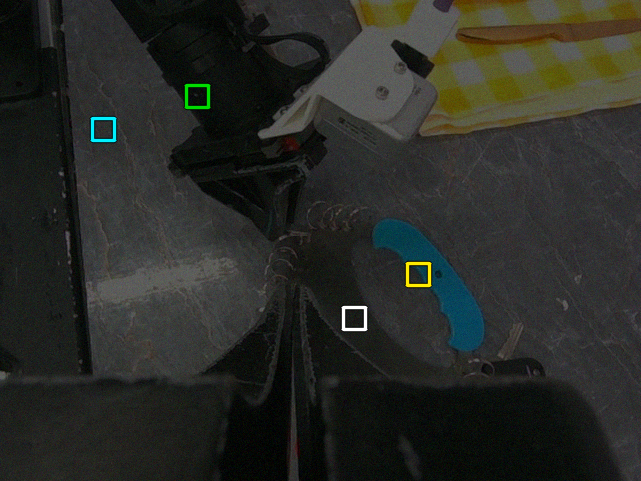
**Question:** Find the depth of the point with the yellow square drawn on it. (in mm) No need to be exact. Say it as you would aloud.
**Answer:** three hundred forty-six millimetres

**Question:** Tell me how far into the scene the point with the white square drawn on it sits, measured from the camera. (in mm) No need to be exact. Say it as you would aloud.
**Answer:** three hundred thirty millimetres

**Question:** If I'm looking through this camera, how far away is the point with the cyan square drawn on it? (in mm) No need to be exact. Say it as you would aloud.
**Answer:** three hundred fifty-six millimetres

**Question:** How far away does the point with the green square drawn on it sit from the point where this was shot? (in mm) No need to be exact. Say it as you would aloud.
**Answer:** two hundred twenty-seven millimetres

